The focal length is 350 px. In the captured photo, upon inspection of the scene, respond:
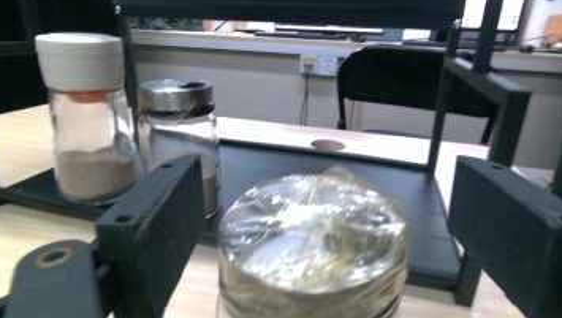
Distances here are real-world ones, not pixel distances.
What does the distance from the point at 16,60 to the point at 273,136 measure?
136.4cm

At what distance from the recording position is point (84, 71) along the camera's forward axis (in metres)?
0.272

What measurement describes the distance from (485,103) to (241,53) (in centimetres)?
112.0

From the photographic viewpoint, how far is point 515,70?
128.9cm

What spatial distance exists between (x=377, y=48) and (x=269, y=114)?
867 mm

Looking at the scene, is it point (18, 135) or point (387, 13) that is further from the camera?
point (18, 135)

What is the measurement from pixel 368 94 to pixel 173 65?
3.813ft

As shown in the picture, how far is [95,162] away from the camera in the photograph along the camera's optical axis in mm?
311

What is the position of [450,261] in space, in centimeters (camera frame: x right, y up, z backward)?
(12.1, -7.4, -24.2)

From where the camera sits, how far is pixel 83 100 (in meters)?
0.289

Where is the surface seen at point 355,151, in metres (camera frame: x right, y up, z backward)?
(0.106, 0.011, -0.490)

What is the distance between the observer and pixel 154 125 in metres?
0.276

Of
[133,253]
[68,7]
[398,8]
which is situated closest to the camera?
[133,253]

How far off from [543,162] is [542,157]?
22mm

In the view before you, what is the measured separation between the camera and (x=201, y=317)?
22.1 cm

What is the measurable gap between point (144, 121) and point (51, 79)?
81 mm

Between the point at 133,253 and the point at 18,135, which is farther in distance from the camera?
the point at 18,135

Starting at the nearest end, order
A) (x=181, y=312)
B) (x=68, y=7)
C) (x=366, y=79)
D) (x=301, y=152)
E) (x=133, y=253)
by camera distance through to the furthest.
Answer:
1. (x=133, y=253)
2. (x=181, y=312)
3. (x=301, y=152)
4. (x=366, y=79)
5. (x=68, y=7)

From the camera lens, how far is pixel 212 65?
171.1 centimetres

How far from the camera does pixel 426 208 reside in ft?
1.067

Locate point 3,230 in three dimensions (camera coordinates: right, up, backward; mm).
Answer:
(-246, -63, -317)

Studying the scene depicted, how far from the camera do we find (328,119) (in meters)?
1.631
